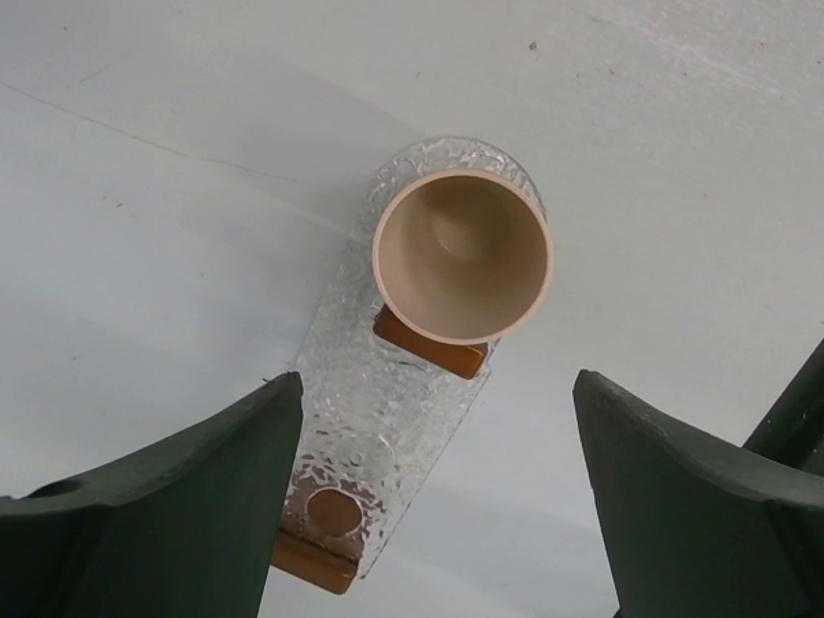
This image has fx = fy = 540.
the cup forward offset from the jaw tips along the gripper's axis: 6.3in
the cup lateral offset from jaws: Right 0.6in
